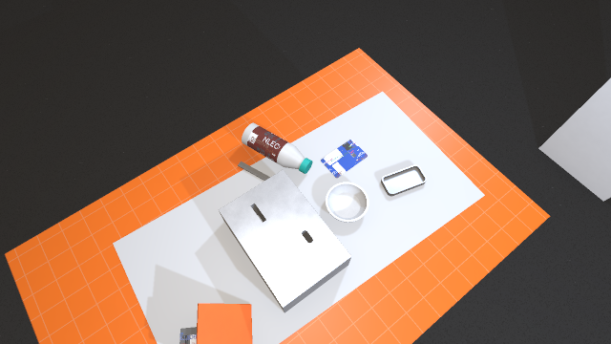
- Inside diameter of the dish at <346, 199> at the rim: 74 mm
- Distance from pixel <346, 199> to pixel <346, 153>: 106 mm
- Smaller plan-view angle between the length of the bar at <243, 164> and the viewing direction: 59°
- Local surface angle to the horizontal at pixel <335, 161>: 0°
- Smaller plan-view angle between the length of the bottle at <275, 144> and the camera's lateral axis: 33°
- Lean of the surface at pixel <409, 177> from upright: 90°
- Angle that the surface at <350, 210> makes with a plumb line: 89°
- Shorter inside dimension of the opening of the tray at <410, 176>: 37 mm
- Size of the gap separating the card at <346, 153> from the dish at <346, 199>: 26 mm
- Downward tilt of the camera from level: 62°
